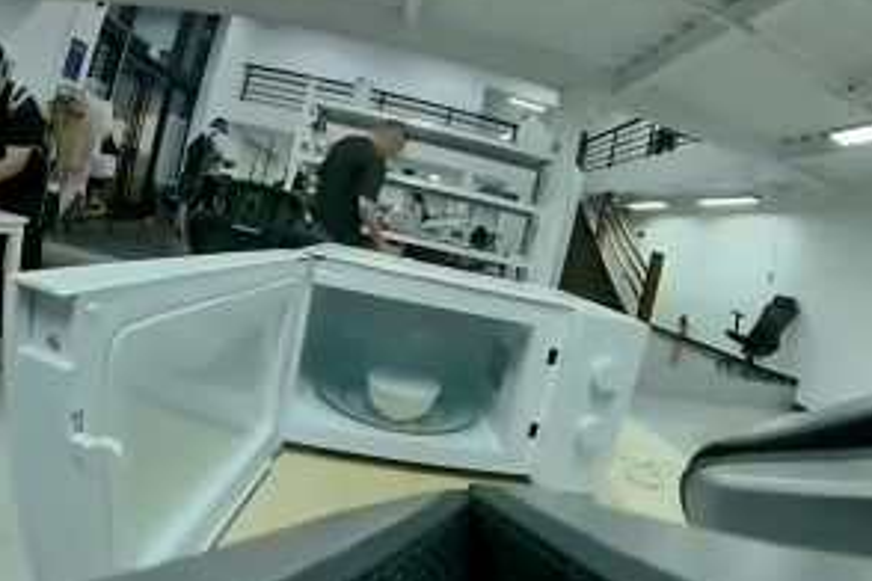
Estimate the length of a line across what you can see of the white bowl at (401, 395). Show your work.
True size ~ 9.7 cm
Opposite edges: (366, 390), (435, 404)
Apparent size = sqrt((435 - 366)**2 + (404 - 390)**2) = 70 px
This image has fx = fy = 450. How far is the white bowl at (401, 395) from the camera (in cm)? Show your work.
Distance from the camera = focal length * true size / apparent size = 450 * 9.7 / 70 = 62.4 cm
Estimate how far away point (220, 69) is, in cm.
470.3
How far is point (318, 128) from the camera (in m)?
3.417
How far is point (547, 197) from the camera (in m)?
3.778
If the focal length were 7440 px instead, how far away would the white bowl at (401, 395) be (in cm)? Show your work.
Distance from the camera = focal length * true size / apparent size = 7440 * 9.7 / 70 = 1031.0 cm
